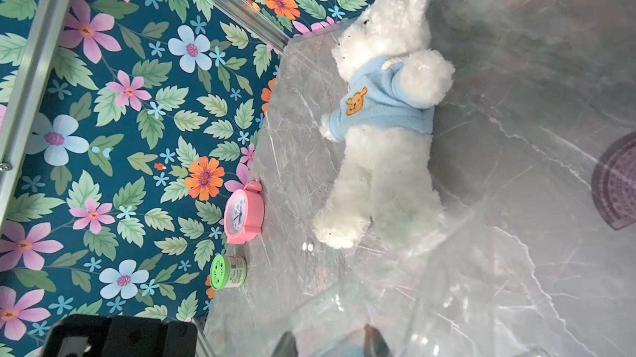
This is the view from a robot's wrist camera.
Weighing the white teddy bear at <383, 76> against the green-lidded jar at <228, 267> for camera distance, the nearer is the white teddy bear.
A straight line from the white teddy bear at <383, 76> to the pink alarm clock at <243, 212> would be 391 mm long.
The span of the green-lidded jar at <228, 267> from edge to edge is 79 mm.
